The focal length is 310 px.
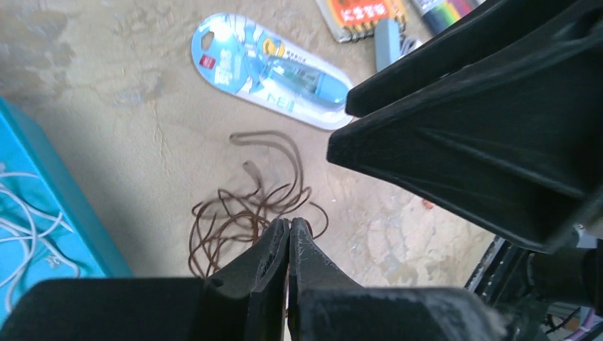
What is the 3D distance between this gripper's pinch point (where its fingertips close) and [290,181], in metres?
0.14

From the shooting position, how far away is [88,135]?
228 mm

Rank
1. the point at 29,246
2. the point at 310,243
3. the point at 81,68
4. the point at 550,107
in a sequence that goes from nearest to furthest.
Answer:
the point at 550,107
the point at 310,243
the point at 29,246
the point at 81,68

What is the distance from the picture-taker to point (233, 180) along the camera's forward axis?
264 millimetres

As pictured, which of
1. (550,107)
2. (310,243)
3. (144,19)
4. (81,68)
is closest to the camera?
(550,107)

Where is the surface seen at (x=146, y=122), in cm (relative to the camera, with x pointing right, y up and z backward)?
(-12.9, 4.1, -24.5)

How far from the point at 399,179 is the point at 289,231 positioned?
47mm

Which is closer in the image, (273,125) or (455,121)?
(455,121)

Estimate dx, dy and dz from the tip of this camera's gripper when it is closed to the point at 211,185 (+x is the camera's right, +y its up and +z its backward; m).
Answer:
(-0.072, 0.015, -0.108)

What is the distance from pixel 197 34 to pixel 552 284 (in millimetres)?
452

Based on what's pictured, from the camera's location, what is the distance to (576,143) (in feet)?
0.28

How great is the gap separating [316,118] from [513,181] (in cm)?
21.8

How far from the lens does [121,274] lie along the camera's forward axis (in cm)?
19.4

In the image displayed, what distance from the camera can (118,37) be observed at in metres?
0.25

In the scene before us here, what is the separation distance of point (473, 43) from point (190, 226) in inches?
8.77

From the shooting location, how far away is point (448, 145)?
100 mm

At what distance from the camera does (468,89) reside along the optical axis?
8.7 cm

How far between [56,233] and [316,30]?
29.0 centimetres

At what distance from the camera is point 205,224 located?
24.9cm

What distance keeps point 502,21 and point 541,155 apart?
0.174 feet

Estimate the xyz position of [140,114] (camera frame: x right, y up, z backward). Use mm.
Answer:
(-134, 48, -245)

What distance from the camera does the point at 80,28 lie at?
239 mm

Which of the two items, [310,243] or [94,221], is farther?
[94,221]

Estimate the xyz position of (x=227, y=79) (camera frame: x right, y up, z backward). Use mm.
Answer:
(-71, 84, -275)

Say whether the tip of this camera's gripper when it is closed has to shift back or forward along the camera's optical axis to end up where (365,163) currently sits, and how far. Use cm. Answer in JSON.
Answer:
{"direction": "back", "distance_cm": 3.0}

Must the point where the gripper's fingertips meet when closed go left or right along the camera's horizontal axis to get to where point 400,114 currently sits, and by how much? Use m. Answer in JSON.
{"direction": "right", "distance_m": 0.039}

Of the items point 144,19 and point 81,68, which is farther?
point 144,19
